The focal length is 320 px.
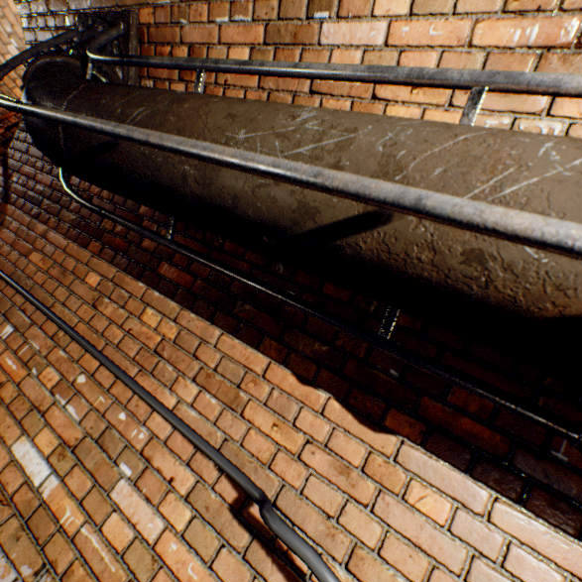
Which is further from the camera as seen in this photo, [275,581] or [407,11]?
[407,11]

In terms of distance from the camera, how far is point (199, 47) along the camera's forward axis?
178cm

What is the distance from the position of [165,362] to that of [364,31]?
5.69 ft

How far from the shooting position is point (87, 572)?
122 cm

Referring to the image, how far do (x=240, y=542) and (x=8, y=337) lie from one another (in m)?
1.93

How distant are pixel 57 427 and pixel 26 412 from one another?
0.80 feet

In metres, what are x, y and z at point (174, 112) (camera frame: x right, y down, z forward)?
(-0.37, -0.57, 1.04)

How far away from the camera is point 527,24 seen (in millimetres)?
996

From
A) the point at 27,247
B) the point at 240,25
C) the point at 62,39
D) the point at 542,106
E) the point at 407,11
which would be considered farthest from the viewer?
the point at 27,247

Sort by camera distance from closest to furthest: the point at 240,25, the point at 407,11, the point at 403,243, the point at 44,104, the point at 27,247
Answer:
1. the point at 403,243
2. the point at 407,11
3. the point at 44,104
4. the point at 240,25
5. the point at 27,247

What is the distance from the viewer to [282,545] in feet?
3.66

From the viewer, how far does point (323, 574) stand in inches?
33.7

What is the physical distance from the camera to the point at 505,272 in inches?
22.2

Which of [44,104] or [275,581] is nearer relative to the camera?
[275,581]

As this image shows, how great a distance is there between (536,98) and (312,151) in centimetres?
85

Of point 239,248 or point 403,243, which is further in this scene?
point 239,248

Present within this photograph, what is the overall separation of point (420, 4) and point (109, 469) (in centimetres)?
225

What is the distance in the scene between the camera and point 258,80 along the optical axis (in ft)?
5.29

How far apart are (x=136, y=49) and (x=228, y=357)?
6.69 feet

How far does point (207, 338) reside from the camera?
1.62 m

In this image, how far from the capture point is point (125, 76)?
2.10 meters

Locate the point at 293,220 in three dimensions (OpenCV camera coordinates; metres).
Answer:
(0.01, -0.18, 0.80)

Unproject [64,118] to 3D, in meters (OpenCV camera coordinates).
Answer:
(-0.74, -0.56, 1.07)
